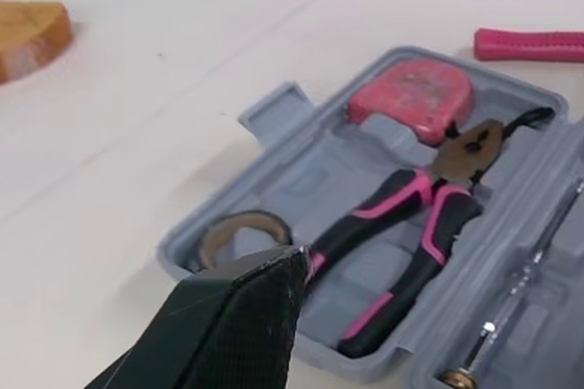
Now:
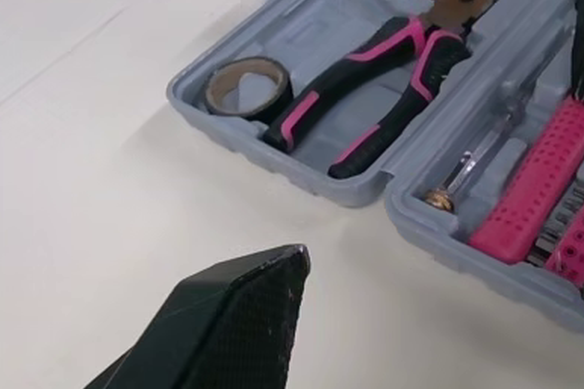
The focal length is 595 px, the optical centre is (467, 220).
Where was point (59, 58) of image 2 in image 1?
[34, 202]
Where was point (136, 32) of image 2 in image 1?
[121, 175]
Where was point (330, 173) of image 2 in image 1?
[340, 349]
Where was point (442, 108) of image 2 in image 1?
[458, 273]
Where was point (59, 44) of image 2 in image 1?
[35, 187]
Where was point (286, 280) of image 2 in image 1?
on the gripper
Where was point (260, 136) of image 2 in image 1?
hidden
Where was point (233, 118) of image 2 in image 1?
hidden
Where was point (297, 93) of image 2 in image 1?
hidden
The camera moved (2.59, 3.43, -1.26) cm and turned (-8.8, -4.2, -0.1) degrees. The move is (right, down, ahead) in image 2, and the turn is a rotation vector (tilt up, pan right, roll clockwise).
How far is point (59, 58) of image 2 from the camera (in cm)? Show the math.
Same point in image 1: (34, 202)
Lens distortion: too large to triangulate
Depth by eye ≈ 32.8 cm
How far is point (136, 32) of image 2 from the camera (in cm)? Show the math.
Same point in image 1: (121, 175)
Lens distortion: too large to triangulate
Depth by eye ≈ 33.7 cm
